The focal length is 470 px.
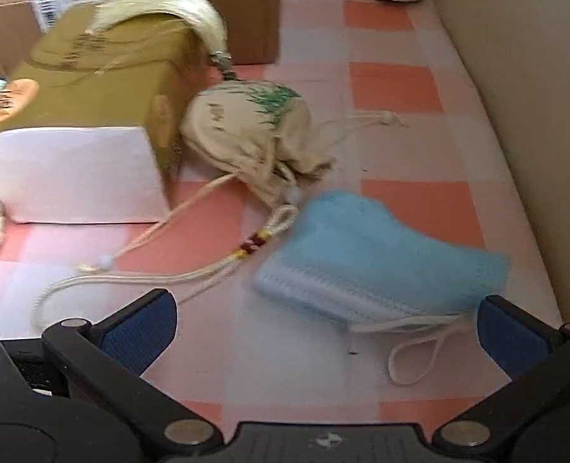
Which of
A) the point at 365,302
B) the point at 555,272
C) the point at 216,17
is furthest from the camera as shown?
the point at 216,17

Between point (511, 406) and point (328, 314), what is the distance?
0.355ft

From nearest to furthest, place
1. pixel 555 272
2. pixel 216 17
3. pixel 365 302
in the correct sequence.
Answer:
pixel 365 302 → pixel 555 272 → pixel 216 17

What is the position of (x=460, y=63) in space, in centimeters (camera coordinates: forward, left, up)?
(30.3, -12.5, 11.9)

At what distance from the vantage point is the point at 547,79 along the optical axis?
196mm

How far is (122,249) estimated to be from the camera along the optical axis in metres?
0.206

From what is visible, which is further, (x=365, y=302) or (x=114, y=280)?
(x=114, y=280)

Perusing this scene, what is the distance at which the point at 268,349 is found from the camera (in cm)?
17.5

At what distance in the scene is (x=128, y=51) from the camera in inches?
8.12

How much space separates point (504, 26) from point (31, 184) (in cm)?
27.1

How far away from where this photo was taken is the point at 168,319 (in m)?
0.124

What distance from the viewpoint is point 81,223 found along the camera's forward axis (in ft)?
0.710

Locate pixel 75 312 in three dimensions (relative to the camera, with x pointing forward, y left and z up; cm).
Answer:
(18.7, 9.1, -3.6)

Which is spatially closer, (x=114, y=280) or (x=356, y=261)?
(x=356, y=261)

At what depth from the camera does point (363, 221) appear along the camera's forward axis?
0.552ft

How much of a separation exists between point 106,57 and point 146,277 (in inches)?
4.16

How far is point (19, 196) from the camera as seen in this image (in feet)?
0.663

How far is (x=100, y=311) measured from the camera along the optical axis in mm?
187

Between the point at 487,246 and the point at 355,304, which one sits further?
the point at 487,246

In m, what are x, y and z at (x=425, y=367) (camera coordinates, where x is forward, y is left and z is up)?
(0.166, -0.052, -0.052)

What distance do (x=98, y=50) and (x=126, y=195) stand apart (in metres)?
0.077

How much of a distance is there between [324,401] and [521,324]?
8.4cm
